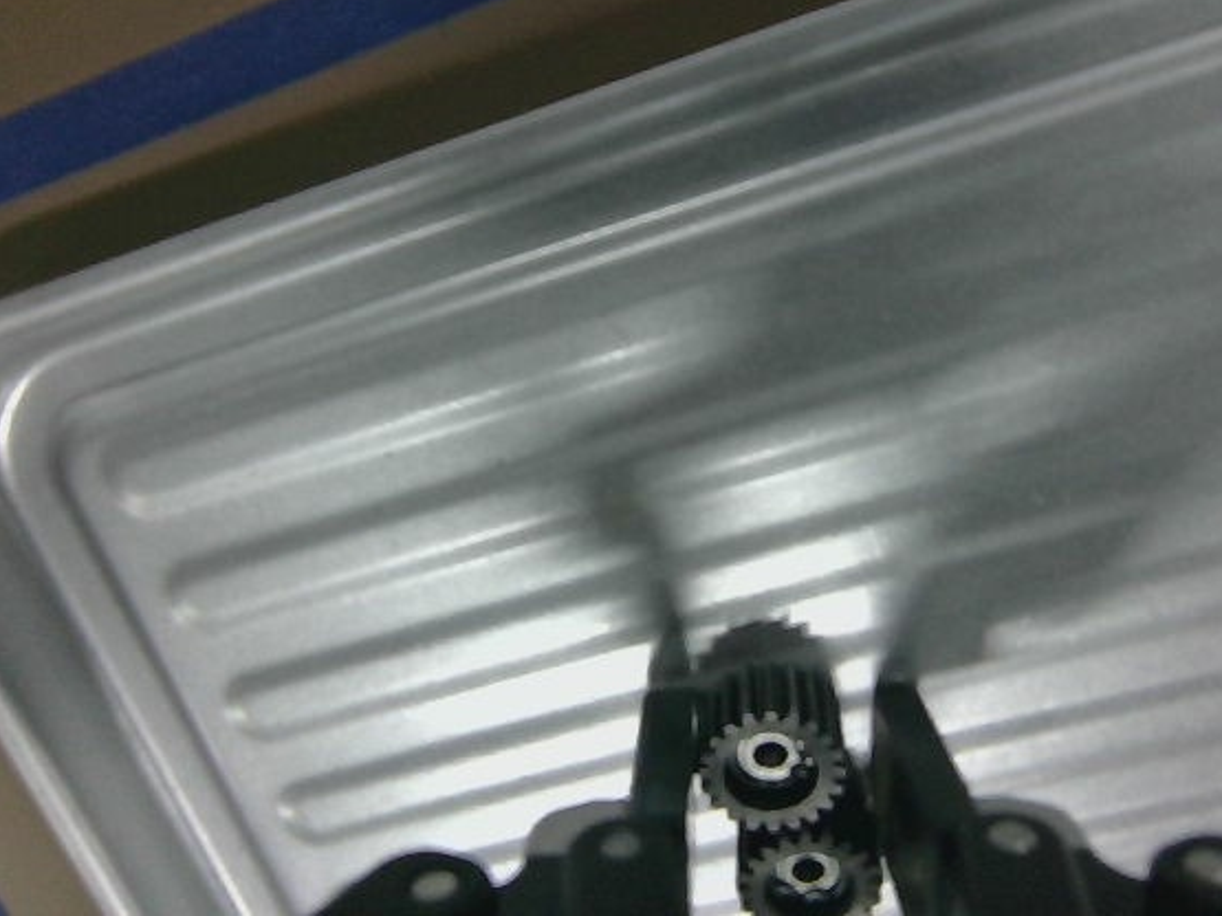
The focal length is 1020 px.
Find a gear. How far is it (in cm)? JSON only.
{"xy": [804, 873], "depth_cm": 14.7}
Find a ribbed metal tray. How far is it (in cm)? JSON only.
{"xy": [947, 320], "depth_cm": 13.5}
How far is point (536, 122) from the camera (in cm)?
13.1
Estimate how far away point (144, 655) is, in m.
0.16
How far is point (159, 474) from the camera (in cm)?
14.9
